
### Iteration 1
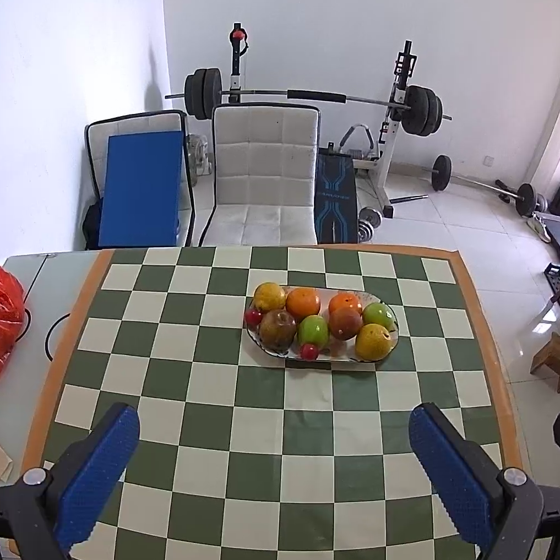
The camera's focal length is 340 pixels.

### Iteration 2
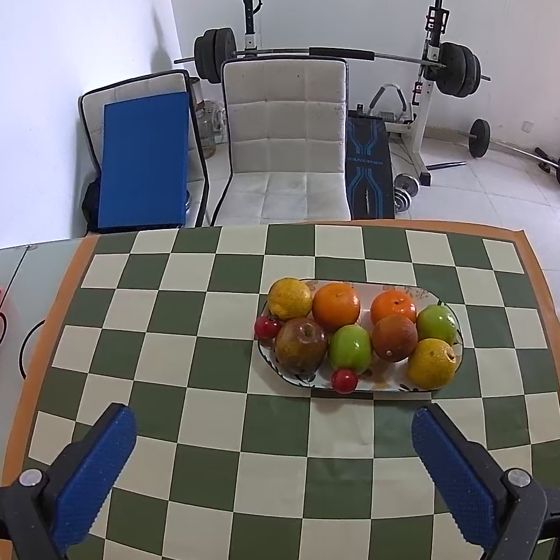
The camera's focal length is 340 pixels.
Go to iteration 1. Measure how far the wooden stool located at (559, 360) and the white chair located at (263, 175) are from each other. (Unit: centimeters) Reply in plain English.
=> The white chair located at (263, 175) lies at a distance from the wooden stool located at (559, 360) of about 166.1 cm.
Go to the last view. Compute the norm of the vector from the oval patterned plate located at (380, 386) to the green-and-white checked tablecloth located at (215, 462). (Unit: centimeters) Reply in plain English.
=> The green-and-white checked tablecloth located at (215, 462) lies at a distance from the oval patterned plate located at (380, 386) of about 22.2 cm.
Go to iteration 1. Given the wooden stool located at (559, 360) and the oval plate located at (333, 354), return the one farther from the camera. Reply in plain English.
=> Of the wooden stool located at (559, 360) and the oval plate located at (333, 354), the one with the larger depth is the wooden stool.
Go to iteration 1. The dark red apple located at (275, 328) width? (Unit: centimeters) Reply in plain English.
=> Side to side, the width of the dark red apple located at (275, 328) is about 6.0 cm.
